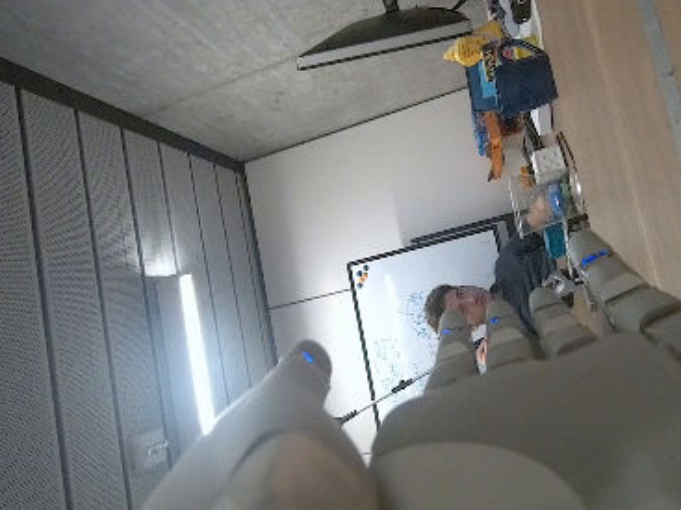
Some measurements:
Relative to the camera, pixel column 93, row 464 sits at a depth of 1.50 meters.
Relative to the camera, pixel column 216, row 223 sits at a depth of 2.36 meters.
Relative to the camera, pixel column 75, row 260 sits at a depth of 1.61 meters.
Relative to the camera, pixel column 678, row 260 sits at a depth of 0.25 meters.
Relative to the camera, pixel column 147, row 384 sits at a depth of 1.76 meters.
Relative to the camera, pixel column 386, row 89 sits at a depth of 2.17 meters.
Seen from the camera, pixel column 557, row 26 lies at a depth of 0.42 meters.
